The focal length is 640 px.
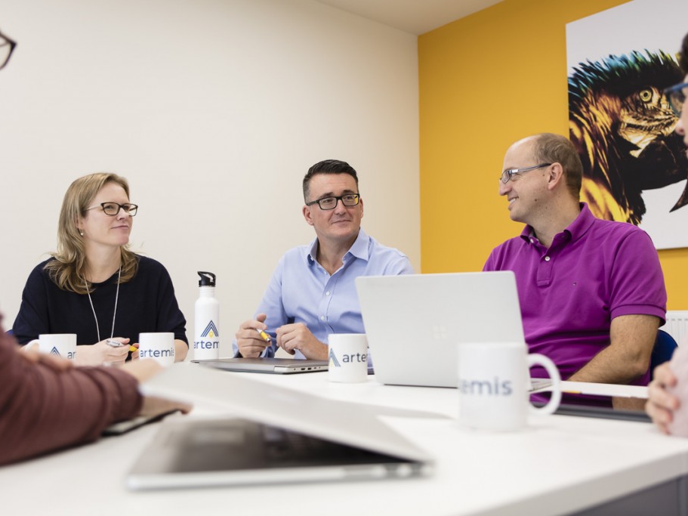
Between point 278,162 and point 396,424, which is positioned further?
point 278,162

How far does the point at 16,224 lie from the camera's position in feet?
9.72

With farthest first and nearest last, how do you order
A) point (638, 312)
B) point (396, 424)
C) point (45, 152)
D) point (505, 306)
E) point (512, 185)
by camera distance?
point (45, 152) > point (512, 185) > point (638, 312) > point (505, 306) > point (396, 424)

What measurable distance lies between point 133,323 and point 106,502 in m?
2.03

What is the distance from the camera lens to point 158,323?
2557 mm

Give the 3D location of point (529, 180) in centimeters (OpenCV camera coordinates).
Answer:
(62, -26, 214)

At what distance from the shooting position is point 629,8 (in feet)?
10.8

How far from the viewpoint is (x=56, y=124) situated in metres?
3.10

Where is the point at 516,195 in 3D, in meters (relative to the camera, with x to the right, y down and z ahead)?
(0.58, -0.21, 2.17)

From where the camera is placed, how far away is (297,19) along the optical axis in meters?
4.02

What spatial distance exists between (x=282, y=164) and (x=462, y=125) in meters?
1.26

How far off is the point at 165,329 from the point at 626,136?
8.01ft

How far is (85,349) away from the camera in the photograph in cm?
175

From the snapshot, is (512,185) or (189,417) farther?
(512,185)

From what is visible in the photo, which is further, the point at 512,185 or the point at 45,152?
the point at 45,152

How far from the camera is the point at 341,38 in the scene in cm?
425

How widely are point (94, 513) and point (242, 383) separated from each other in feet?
0.68

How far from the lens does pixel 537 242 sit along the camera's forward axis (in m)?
2.06

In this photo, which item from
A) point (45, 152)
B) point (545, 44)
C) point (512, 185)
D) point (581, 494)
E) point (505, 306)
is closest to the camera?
point (581, 494)

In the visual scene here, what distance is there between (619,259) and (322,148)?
8.36 feet

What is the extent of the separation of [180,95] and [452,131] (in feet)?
5.99

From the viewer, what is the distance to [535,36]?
384 cm

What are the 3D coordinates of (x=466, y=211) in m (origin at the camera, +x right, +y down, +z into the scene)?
(0.80, -0.31, 4.21)
